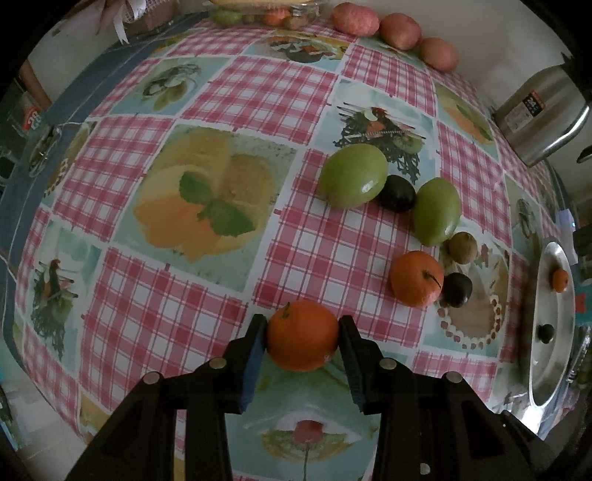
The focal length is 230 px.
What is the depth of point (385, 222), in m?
0.160
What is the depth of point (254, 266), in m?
0.142
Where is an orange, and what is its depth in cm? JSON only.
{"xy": [302, 336], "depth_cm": 10.6}
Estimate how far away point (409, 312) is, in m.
0.149
